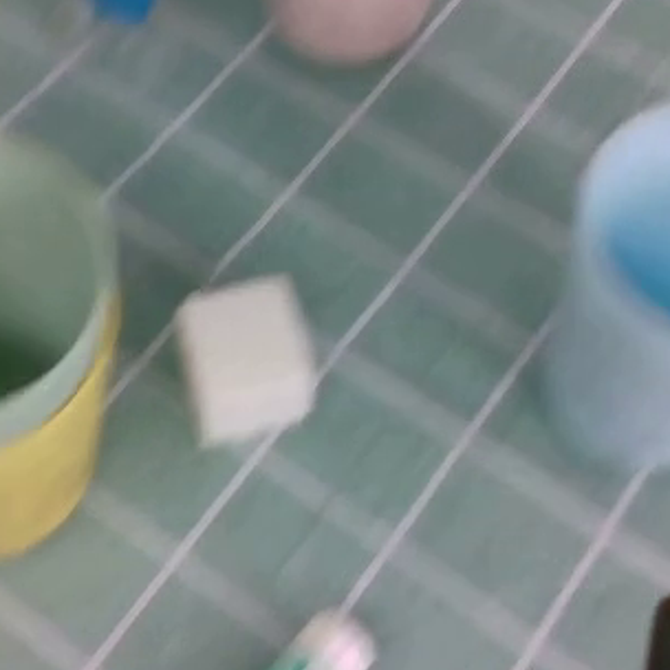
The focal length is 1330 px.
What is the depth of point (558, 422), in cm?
45.0
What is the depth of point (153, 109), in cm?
51.6
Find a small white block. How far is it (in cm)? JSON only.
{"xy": [245, 358], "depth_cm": 42.8}
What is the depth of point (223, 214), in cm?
49.4
